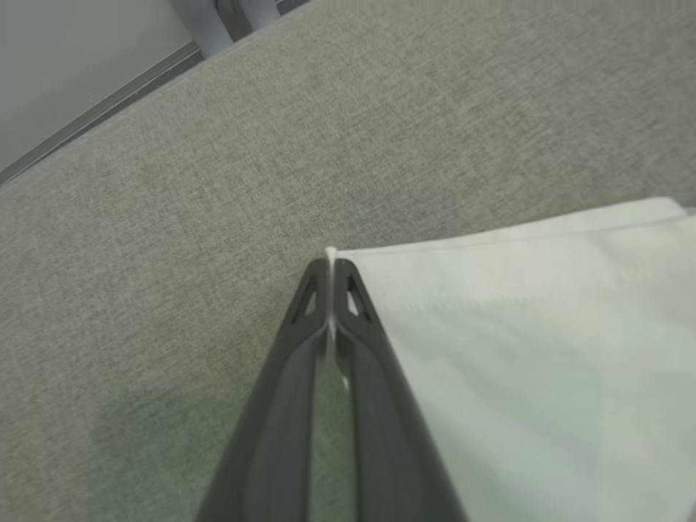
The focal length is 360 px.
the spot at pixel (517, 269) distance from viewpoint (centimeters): 10.8
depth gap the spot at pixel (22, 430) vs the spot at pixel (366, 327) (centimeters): 2.1
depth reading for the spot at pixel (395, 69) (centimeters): 12.5
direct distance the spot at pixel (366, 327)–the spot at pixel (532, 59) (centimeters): 11.0
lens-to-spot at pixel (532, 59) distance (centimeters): 12.2
